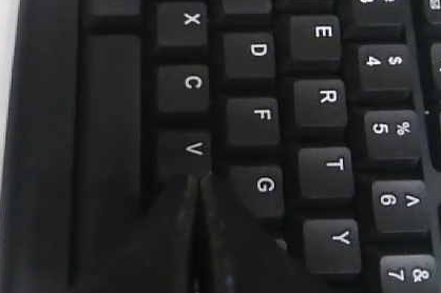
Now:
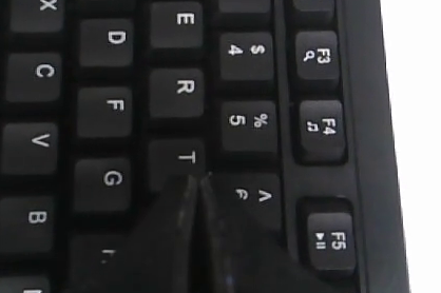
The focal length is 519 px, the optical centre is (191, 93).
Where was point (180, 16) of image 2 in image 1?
[319, 29]
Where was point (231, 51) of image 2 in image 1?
[369, 62]
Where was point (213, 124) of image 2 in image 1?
[355, 133]
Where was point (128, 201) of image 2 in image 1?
[282, 208]
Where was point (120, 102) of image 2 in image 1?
[267, 112]
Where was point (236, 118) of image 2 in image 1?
[379, 126]
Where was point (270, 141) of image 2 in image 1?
[414, 149]
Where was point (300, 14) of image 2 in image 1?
[432, 26]
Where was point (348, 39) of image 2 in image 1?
out of view
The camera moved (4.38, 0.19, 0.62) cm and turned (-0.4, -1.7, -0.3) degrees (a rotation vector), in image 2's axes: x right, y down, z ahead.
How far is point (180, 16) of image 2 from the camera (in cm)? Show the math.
Same point in image 1: (319, 29)
Lens distortion: small
Corrected for the turn = (319, 29) rotated by (0.4, 1.7, 0.3) degrees = (336, 26)
Shift in x = 336 - 180 = 156 px
Pixels from centre = 336 - 191 = 145 px
Depth = (focal length · move right - pixels from centre · move ahead) / shift = (519 · 4.38 - 145 · 0.62) / 156 = (2273.22 - 89.9) / 156 = 2183.32 / 156 = 14.0 cm
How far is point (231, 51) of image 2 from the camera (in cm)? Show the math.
Same point in image 1: (369, 62)
Lens distortion: small
Corrected for the turn = (369, 62) rotated by (0.4, 1.7, 0.3) degrees = (387, 59)
Shift in x = 387 - 231 = 156 px
Pixels from centre = 387 - 191 = 196 px
Depth = (focal length · move right - pixels from centre · move ahead) / shift = (519 · 4.38 - 196 · 0.62) / 156 = (2273.22 - 121.52) / 156 = 2151.7 / 156 = 13.8 cm
